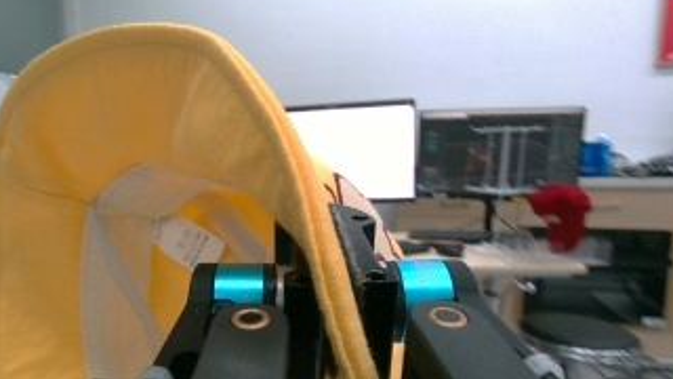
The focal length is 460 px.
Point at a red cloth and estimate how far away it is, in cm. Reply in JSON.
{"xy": [562, 209], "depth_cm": 131.2}
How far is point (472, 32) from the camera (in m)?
2.611
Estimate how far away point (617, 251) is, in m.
2.267
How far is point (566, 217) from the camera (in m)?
1.320
